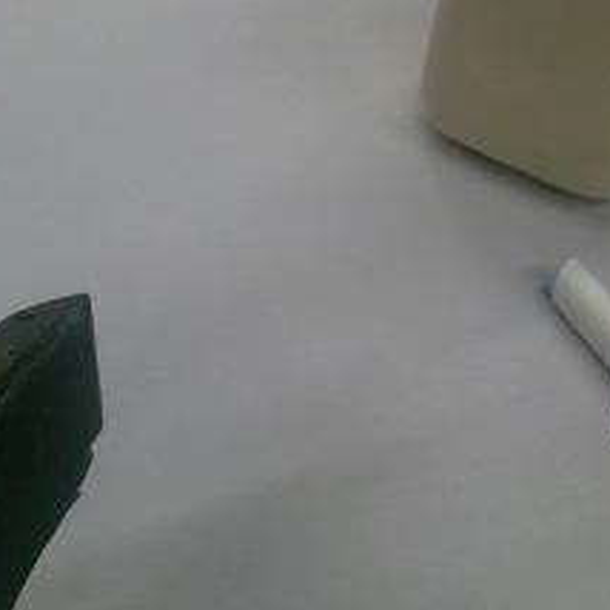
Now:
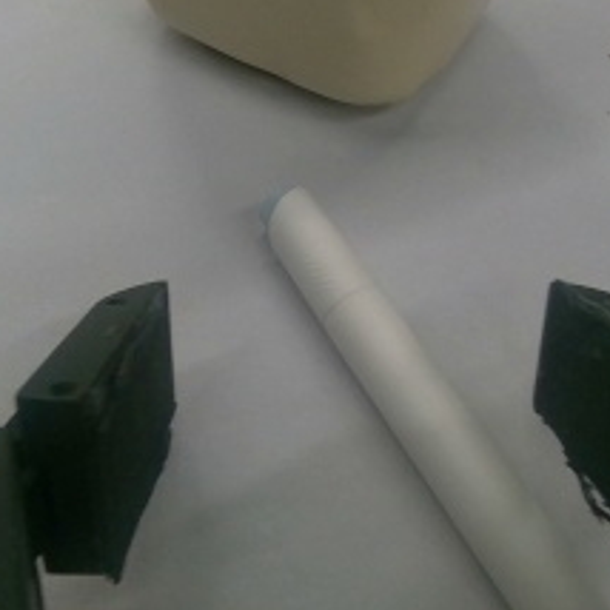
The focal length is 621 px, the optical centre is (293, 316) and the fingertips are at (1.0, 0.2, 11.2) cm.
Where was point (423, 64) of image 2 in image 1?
out of view
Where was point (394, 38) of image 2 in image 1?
out of view
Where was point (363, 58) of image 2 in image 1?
out of view
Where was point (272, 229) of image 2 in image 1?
[555, 287]
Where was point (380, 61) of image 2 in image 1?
out of view
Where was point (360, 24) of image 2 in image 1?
out of view
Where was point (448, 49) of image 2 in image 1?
out of view
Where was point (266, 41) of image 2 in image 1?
[530, 148]
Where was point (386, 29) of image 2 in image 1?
out of view
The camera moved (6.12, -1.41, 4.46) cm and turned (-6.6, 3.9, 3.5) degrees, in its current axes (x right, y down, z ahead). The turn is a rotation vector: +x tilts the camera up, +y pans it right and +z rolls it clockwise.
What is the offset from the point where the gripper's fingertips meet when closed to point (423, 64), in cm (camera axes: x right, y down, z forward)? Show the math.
Match in image 1: out of view, so can't triangulate
Estimated depth ≈ 13.6 cm
Right of the camera = (x - centre x) * depth / focal length = (423 - 293) * 13.6 / 621 = 2.8 cm
Down from the camera = (y - centre y) * depth / focal length = (64 - 316) * 13.6 / 621 = -5.5 cm
Offset = (right, down, depth) - fingertips = (2.8, -5.5, 13.6) - (1.0, 0.2, 11.2) = (1.8, -5.7, 2.4) cm
Would closing now pinch that exact spot? no
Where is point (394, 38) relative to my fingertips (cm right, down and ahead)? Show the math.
Match in image 1: out of view, so can't triangulate
Estimated depth ≈ 12.7 cm
Right of the camera = (x - centre x) * depth / focal length = (394 - 293) * 12.7 / 621 = 2.1 cm
Down from the camera = (y - centre y) * depth / focal length = (38 - 316) * 12.7 / 621 = -5.7 cm
Offset = (right, down, depth) - fingertips = (2.1, -5.7, 12.7) - (1.0, 0.2, 11.2) = (1.1, -5.9, 1.5) cm
Would closing now pinch that exact spot? no
